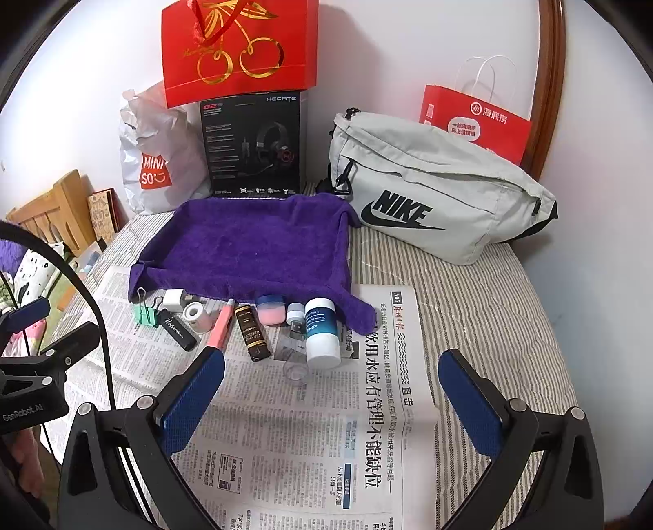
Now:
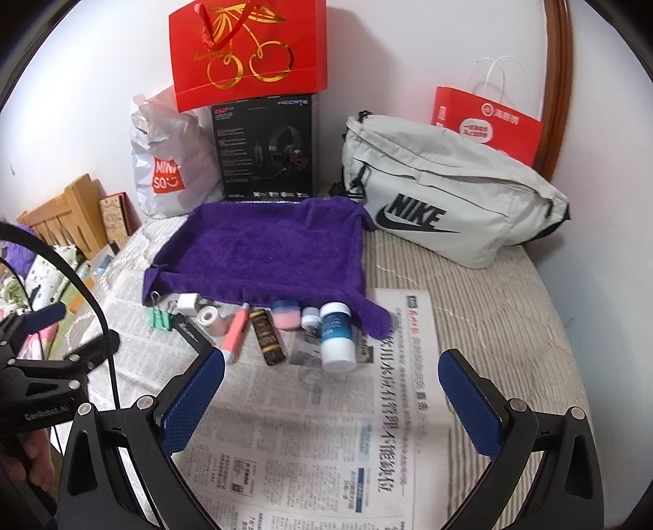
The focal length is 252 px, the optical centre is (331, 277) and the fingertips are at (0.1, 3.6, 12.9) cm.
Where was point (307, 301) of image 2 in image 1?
[292, 296]
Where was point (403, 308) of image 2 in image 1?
[388, 303]
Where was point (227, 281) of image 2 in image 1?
[213, 277]
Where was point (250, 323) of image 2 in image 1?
[235, 319]
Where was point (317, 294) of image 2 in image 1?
[302, 289]
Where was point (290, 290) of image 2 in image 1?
[275, 285]
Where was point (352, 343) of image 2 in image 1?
[337, 338]
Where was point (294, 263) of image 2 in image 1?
[279, 259]
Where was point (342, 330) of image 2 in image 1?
[327, 326]
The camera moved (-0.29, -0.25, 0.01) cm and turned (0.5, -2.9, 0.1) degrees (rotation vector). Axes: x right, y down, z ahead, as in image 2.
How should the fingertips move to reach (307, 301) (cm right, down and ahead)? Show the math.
In image 1: (292, 296)
Lens distortion: small
Without the rotation = (292, 296) rotated by (-0.5, 2.9, -0.1) degrees = (305, 298)
Parallax in y = 298 - 301 = -3 px, too small to triangulate
Depth ≈ 30.3 cm
Right of the camera = (x - centre x) * depth / focal length = (307 - 331) * 30.3 / 252 = -2.9 cm
Down from the camera = (y - centre y) * depth / focal length = (301 - 277) * 30.3 / 252 = 2.9 cm
From the fingertips = (right, down, depth) - fingertips = (-2.9, 2.9, 30.3) - (0.1, 3.6, 12.9) = (-3.0, -0.7, 17.4) cm
Is that point where the fingertips would close? no
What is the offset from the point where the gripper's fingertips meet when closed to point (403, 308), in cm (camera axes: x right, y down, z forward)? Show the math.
In image 1: (388, 303)
Lens distortion: small
Without the rotation = (388, 303) rotated by (-0.5, 2.9, -0.1) degrees = (402, 305)
Parallax in y = 305 - 308 = -3 px, too small to triangulate
Depth ≈ 32.0 cm
Right of the camera ≈ 9.5 cm
Down from the camera ≈ 4.0 cm
From the fingertips = (right, down, depth) - fingertips = (9.5, 4.0, 32.0) - (0.1, 3.6, 12.9) = (9.4, 0.4, 19.1) cm
Is that point where the fingertips would close? no
